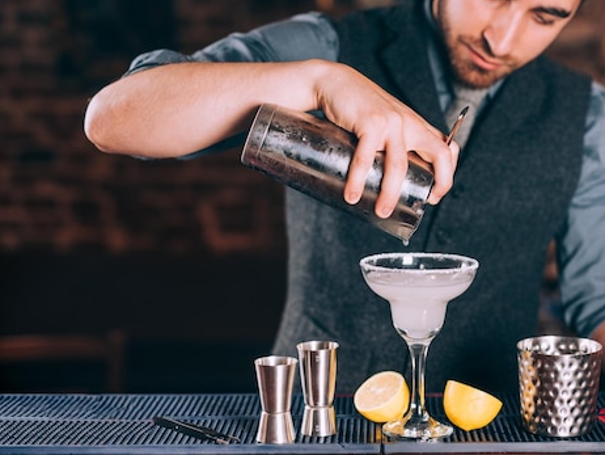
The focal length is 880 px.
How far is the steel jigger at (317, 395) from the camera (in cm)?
124.3
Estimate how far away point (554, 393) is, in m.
1.227
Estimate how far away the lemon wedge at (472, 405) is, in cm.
125.7
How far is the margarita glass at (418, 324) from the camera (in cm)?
125.2
